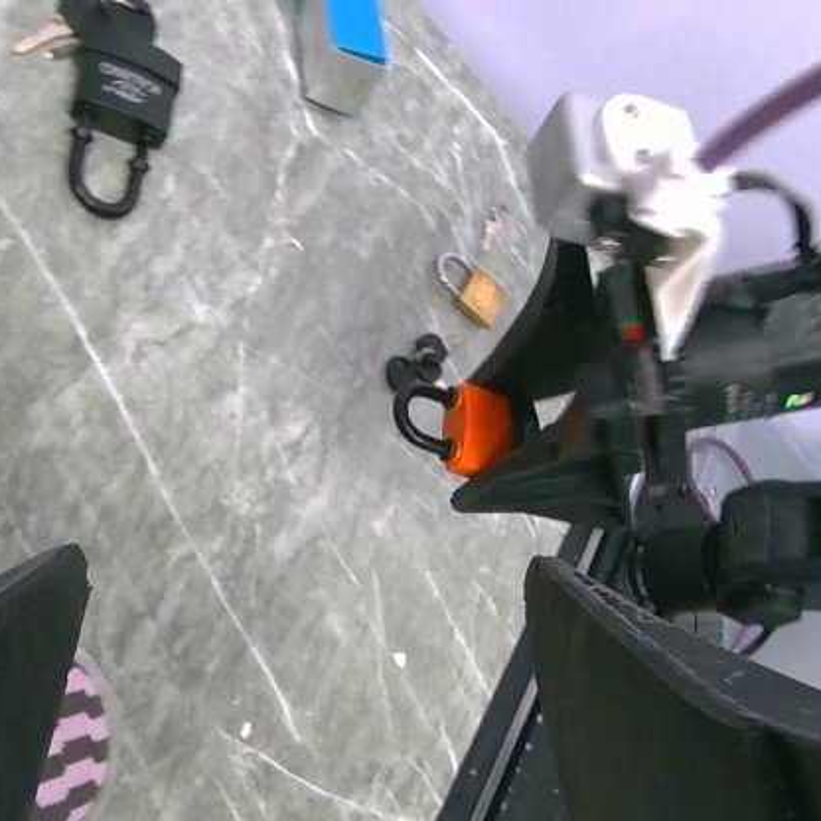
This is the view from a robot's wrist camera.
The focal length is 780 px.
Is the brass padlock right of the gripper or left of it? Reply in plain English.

For the brass padlock, it's right.

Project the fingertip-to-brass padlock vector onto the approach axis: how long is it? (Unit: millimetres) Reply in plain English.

The brass padlock: 368 mm.

